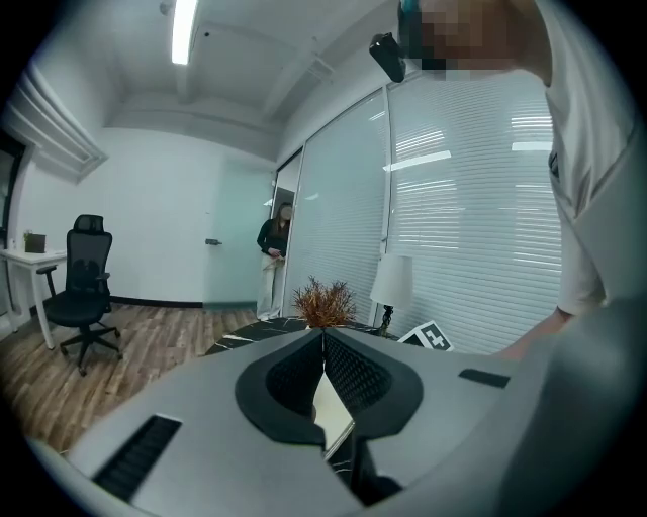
Q1. Find out if the spot at (194, 241) is farther than 3.9 m from the camera
(yes/no)
A1. No

Q2. Give me the depth of the spot at (299, 201). Reply in plain English.
A2. Roughly 1.54 m.

Q3. Between the spot at (187, 317) and the spot at (217, 313), which is at greater depth? Reply in plain English.
A3. Probably the spot at (217, 313).

